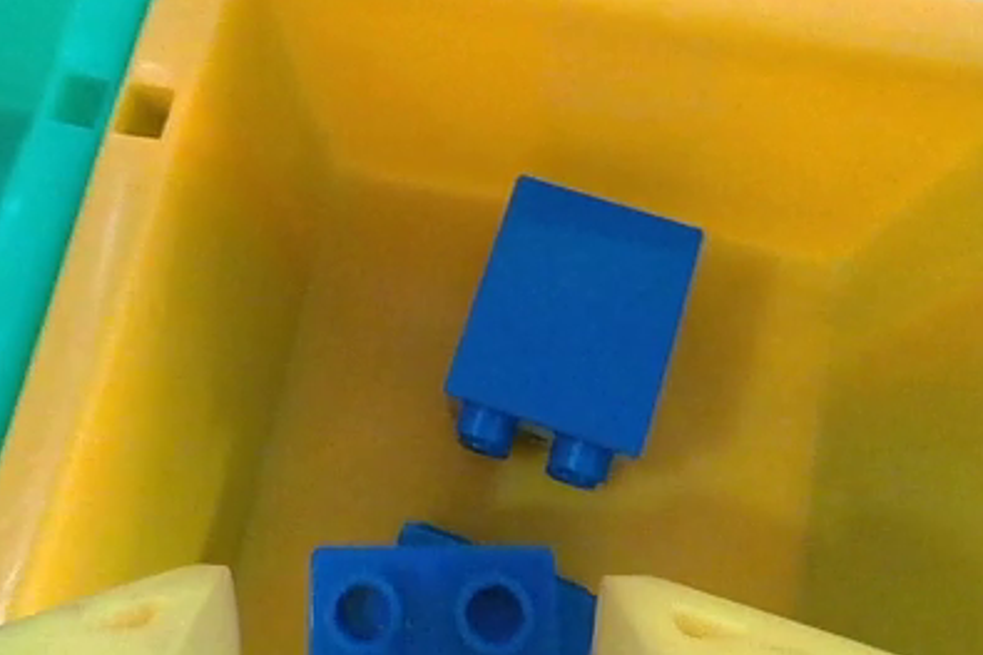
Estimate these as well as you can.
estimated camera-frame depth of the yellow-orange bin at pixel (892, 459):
0.144 m
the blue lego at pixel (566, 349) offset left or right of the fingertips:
right: 0.023 m
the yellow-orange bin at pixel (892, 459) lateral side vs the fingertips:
right
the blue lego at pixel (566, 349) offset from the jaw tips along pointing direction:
0.062 m
